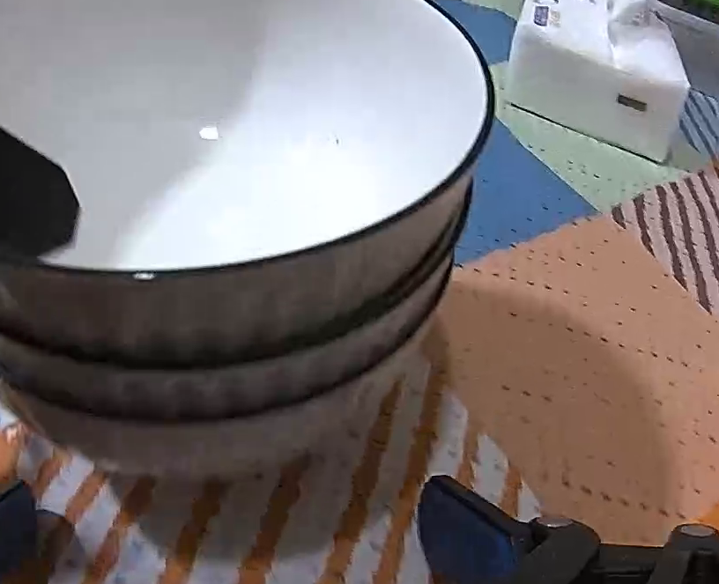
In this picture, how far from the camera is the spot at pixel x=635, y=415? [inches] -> 7.7 in.
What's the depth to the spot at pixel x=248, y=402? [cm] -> 10.1 cm.
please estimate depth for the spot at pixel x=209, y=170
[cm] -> 16.5 cm.
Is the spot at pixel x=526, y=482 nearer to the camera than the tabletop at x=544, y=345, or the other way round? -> The spot at pixel x=526, y=482.
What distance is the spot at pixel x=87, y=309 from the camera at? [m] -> 0.080 m.
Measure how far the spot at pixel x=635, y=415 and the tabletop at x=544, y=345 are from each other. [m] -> 0.038 m.
